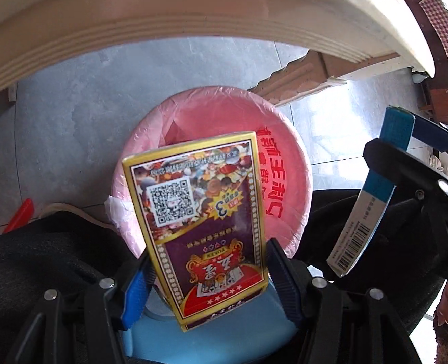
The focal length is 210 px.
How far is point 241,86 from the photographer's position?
528 mm

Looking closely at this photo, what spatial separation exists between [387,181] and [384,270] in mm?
207

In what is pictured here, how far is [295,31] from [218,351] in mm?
398

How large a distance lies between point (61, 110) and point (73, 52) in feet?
1.31

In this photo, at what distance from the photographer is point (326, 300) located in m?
0.06

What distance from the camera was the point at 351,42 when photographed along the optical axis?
0.15 meters

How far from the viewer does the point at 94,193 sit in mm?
416

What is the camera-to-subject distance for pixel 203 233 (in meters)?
0.09

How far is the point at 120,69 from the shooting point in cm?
41.2

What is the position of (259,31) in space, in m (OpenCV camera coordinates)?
(0.033, -0.130, 0.144)

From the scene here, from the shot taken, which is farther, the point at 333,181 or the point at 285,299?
the point at 333,181

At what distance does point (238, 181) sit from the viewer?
0.09m

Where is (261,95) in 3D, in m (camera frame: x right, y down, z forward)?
(0.092, -0.211, 0.469)

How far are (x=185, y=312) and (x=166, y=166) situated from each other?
7.3 cm

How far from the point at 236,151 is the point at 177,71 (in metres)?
0.48

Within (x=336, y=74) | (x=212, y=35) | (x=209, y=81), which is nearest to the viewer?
(x=212, y=35)

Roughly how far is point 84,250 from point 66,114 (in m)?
0.36

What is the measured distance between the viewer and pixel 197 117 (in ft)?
0.90

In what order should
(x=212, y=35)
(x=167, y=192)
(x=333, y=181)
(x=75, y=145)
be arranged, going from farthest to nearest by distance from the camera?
(x=333, y=181) → (x=75, y=145) → (x=212, y=35) → (x=167, y=192)

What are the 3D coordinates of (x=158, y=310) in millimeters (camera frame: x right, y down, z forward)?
(-113, 228, 304)

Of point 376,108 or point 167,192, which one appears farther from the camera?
point 376,108

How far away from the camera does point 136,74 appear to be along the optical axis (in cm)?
42.9
